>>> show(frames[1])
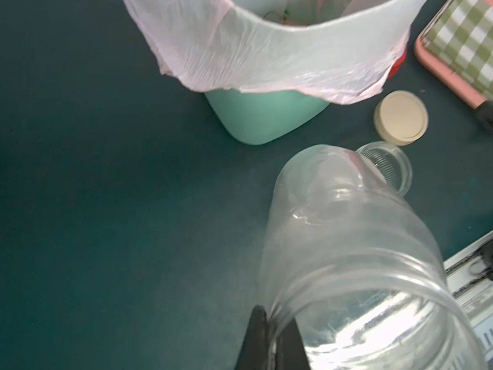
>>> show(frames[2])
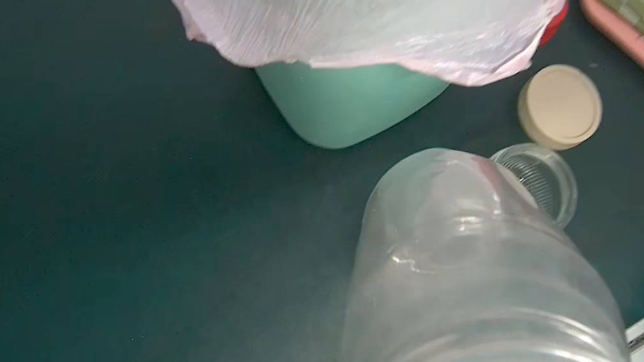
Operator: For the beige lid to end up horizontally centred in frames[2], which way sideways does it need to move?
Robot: left
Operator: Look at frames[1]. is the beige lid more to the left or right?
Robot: right
